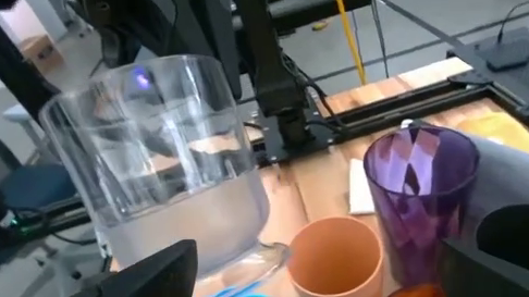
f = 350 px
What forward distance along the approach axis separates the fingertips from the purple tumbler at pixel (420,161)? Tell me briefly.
Still 23.3 cm.
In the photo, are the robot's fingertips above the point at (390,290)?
Yes.
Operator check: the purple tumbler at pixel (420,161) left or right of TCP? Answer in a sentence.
That's right.
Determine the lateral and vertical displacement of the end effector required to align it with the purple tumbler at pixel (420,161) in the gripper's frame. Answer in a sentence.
The gripper should go 11.6 cm to the right and 3.5 cm down.
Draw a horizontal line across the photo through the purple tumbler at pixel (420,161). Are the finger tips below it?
Yes.
